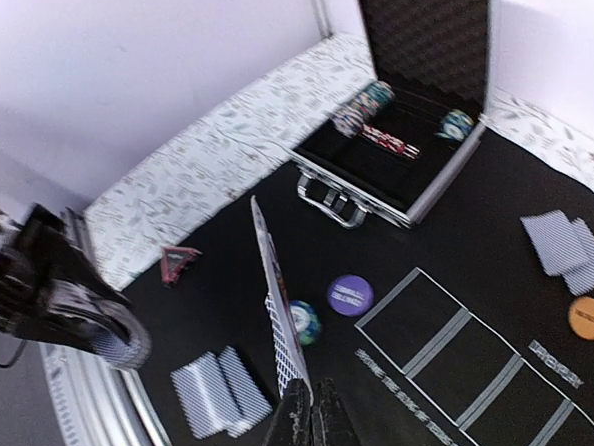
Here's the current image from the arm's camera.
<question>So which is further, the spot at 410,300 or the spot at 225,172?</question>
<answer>the spot at 225,172</answer>
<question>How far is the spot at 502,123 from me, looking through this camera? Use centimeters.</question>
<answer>44.2 centimetres</answer>
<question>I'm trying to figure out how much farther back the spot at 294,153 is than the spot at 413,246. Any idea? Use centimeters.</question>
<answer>9.1 centimetres</answer>
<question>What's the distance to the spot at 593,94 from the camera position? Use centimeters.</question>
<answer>33.6 centimetres</answer>
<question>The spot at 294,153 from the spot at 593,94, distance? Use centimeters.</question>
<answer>45.9 centimetres</answer>
